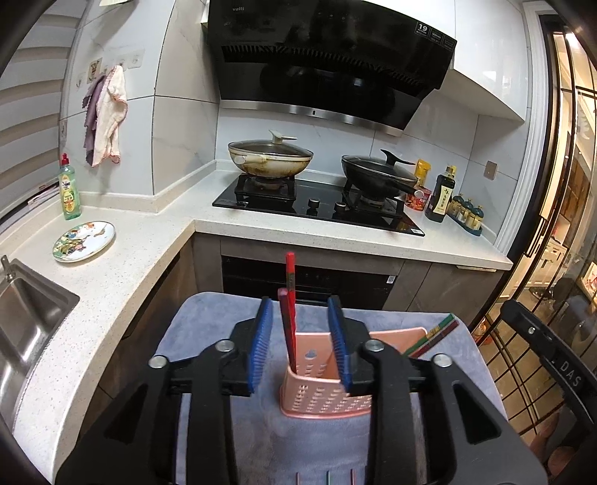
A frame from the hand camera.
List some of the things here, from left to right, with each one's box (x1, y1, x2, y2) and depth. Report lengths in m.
1. black gas stove: [212, 174, 425, 236], 0.895 m
2. beige cooking pot: [228, 130, 313, 178], 0.700 m
3. pink plastic basket: [280, 327, 426, 419], 0.217 m
4. red chopstick: [285, 252, 296, 355], 0.222 m
5. black frying pan: [342, 149, 418, 200], 0.760 m
6. red chopstick: [408, 319, 459, 359], 0.197 m
7. dark sauce bottle: [425, 166, 456, 222], 0.926 m

